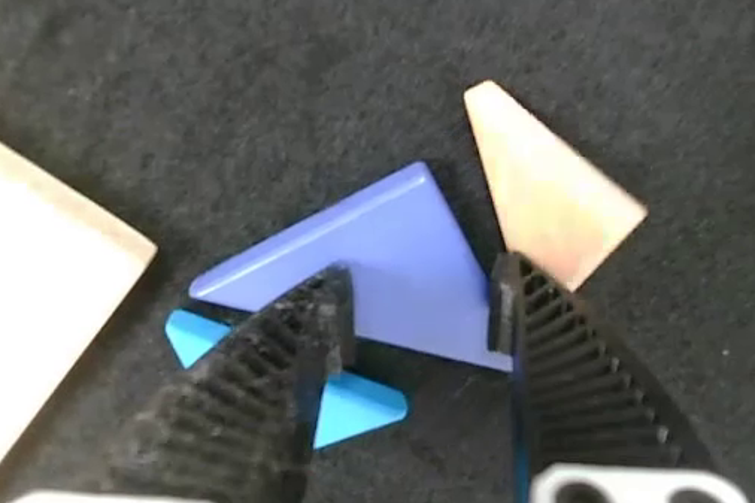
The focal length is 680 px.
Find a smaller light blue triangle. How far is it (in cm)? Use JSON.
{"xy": [352, 403], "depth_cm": 13.1}
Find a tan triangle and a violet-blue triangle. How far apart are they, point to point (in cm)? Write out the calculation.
Tan triangle: pixel (548, 182), depth ≈ 12.0 cm
Violet-blue triangle: pixel (375, 257), depth ≈ 12.5 cm
Difference across the image ≈ 3.4 cm
Depth difference = 12.5 - 12.0 = 0.5 cm
Distance = sqrt(difference across the image^2 + depth difference^2) = sqrt(3.4^2 + 0.5^2) = 3.4 cm
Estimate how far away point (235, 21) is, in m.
0.11
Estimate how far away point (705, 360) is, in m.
0.15
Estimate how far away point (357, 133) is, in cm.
12.3
